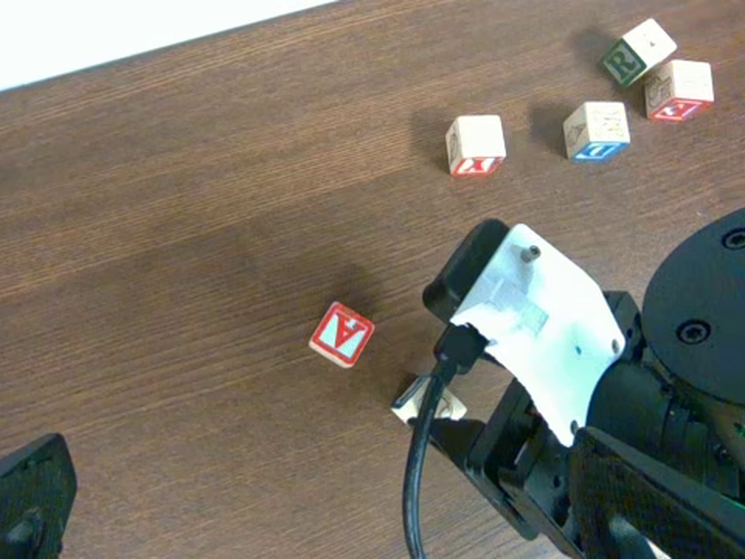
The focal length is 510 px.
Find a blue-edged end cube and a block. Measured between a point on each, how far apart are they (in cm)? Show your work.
Blue-edged end cube: at (596, 131), depth ≈ 35.1 cm
Block: at (475, 142), depth ≈ 34.3 cm
Difference in the image plane ≈ 8.9 cm
Depth difference = 35.1 − 34.3 = 0.8 cm
Straight-line distance = √(difference in the image plane² + depth difference²) = √(8.9² + 0.8²) = 8.9 cm
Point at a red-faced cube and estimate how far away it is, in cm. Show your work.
Location: (680, 83)
Edge pixels: (676, 60), (681, 119)
Span in pixels = √((681 − 676)² + (119 − 60)²) = 59 px
Physical span ≈ 4.3 cm
Distance = focal length × physical span / span in pixels = 510 × 4.3 / 59 = 37.2 cm
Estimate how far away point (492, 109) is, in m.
0.38
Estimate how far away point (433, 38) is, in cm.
39.5
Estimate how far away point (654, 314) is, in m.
0.12
